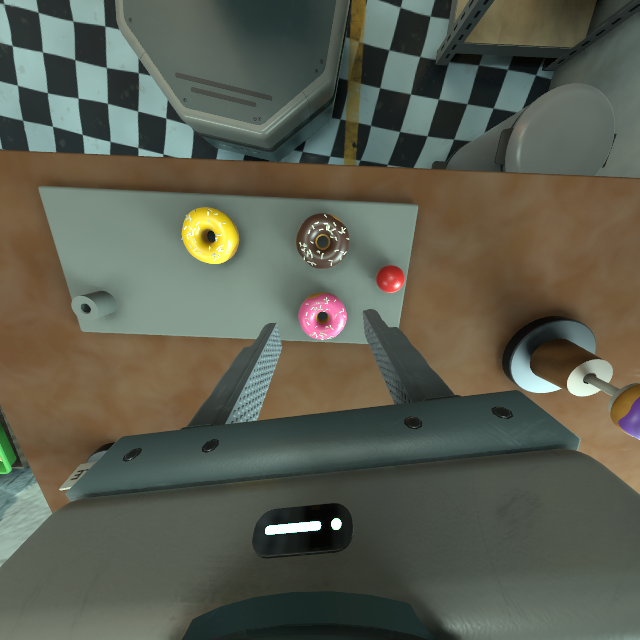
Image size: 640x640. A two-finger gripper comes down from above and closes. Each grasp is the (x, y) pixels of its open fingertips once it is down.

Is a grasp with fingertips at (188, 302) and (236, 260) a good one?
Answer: No

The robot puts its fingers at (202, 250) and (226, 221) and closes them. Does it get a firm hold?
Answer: No

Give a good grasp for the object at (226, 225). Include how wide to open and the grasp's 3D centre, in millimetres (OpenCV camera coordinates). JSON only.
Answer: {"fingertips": [[209, 194], [220, 273]], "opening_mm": 68, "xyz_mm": [-95, -77, 220]}

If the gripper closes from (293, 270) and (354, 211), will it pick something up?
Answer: Yes

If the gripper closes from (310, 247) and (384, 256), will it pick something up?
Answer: No

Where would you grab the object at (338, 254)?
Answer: [[286, 249], [359, 233]]

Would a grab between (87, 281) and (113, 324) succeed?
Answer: Yes

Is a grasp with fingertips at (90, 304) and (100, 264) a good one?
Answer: No

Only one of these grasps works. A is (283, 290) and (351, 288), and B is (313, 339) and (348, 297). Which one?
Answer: B

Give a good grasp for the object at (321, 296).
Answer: [[289, 314], [355, 313]]

